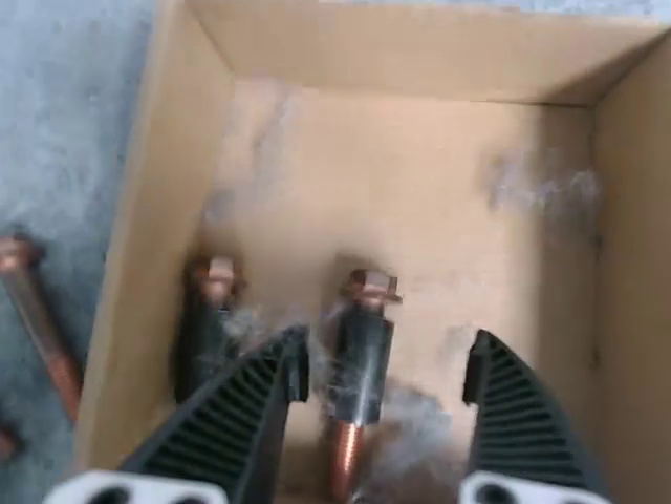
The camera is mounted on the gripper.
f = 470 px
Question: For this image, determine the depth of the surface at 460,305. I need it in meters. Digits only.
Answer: 0.174

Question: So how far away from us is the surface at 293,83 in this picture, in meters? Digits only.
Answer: 0.191

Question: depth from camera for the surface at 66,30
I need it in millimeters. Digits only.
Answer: 204

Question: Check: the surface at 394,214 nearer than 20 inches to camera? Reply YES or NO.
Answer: YES

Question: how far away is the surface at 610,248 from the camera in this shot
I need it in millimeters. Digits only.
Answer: 173

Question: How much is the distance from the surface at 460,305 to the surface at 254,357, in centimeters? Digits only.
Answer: 9.1

